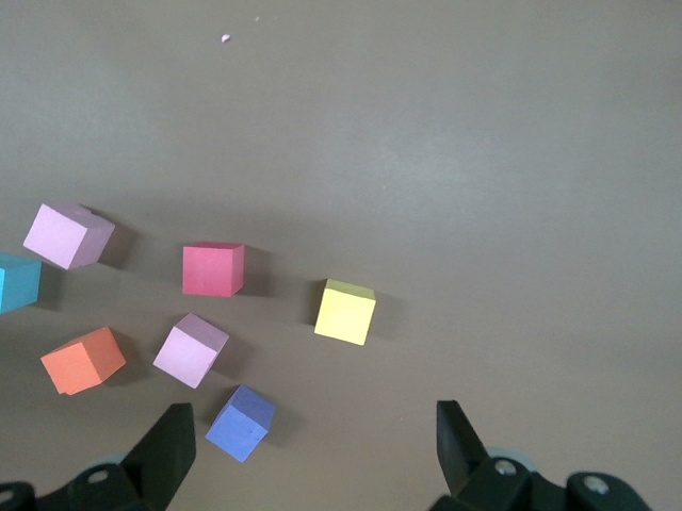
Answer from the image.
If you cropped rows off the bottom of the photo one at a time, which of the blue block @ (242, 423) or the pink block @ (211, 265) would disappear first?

the blue block

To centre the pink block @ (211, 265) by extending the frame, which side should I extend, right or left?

left

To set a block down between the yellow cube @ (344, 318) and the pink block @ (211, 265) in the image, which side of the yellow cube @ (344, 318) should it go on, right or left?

left

